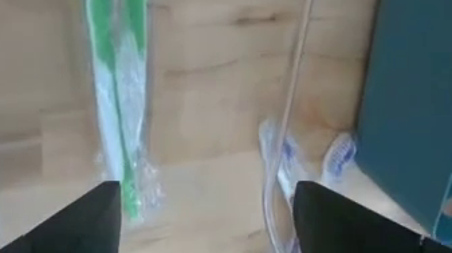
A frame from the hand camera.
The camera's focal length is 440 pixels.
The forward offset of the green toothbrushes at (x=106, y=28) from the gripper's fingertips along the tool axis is 0.097 m.
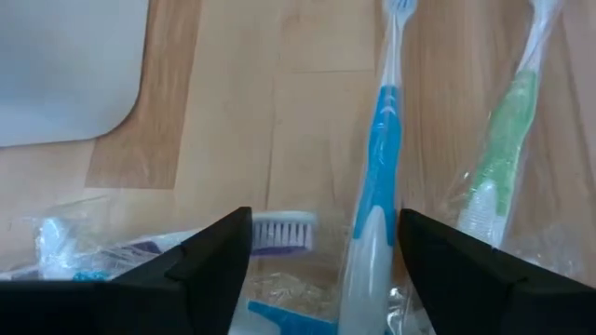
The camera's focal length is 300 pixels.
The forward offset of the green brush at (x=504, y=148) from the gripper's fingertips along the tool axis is 0.016 m.
